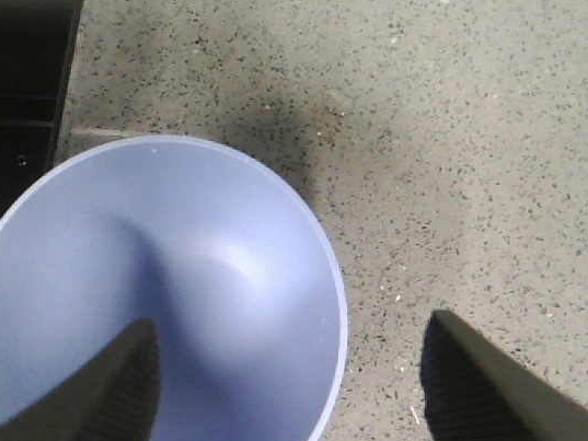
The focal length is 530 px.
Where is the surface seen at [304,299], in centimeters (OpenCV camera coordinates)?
(0.5, 3.6, 24.7)

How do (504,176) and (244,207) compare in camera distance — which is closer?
(244,207)

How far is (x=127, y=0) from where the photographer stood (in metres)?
0.316

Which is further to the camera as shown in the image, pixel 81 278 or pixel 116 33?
pixel 116 33

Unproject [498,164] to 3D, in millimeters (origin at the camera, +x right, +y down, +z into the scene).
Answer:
(107, -29, 281)

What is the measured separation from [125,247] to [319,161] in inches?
4.30

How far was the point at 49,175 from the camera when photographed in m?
0.217

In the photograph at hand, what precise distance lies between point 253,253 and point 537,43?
192mm

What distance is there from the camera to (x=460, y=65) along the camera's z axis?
11.52 inches

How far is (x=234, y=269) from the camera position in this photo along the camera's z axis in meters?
0.266

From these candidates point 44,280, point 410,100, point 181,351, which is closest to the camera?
point 44,280

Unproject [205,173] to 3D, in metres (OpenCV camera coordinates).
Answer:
(-0.037, -0.020, 0.224)

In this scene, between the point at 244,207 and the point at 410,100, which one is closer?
the point at 244,207

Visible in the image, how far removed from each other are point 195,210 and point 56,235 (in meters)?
0.059

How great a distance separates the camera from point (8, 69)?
1.010 ft

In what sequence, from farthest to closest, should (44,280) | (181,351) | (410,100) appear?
(410,100) → (181,351) → (44,280)

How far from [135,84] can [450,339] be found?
0.257 meters

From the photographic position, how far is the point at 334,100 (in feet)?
0.965

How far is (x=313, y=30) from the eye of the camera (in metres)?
0.303

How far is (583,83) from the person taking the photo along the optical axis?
0.286 metres

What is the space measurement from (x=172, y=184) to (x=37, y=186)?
5.3cm

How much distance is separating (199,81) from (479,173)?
16.1 cm

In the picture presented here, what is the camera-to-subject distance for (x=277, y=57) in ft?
0.990
